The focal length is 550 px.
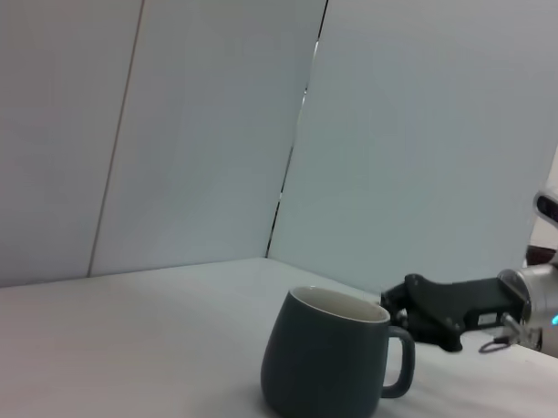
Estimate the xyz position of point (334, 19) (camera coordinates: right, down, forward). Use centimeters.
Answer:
(8.8, -30.2, 89.2)

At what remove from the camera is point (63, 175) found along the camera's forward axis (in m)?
0.56

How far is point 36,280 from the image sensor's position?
57.3 cm

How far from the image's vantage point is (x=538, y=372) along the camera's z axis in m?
0.67

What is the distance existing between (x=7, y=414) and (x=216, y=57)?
0.49 meters

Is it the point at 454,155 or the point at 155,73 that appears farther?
the point at 454,155

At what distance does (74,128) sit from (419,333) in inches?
15.15

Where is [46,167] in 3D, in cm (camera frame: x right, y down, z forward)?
(-22.6, -4.1, 54.0)

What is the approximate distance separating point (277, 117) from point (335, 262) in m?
0.25

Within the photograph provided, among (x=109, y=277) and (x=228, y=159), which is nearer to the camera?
(x=109, y=277)

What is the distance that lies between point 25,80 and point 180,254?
12.86 inches

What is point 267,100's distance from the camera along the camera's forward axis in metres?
0.82

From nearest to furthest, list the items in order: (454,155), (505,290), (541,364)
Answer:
1. (505,290)
2. (541,364)
3. (454,155)

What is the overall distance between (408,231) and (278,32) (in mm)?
351

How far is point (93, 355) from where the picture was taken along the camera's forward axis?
44.1 centimetres

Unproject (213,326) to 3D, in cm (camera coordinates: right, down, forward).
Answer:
(-6.7, 12.1, 57.0)

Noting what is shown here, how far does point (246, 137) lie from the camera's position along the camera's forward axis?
800 millimetres

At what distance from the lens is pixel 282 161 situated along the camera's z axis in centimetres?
90.0

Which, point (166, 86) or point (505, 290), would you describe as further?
point (166, 86)

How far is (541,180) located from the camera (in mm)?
760

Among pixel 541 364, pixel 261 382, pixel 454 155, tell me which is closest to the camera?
pixel 261 382

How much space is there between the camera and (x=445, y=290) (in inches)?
20.13

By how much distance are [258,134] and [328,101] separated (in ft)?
0.49
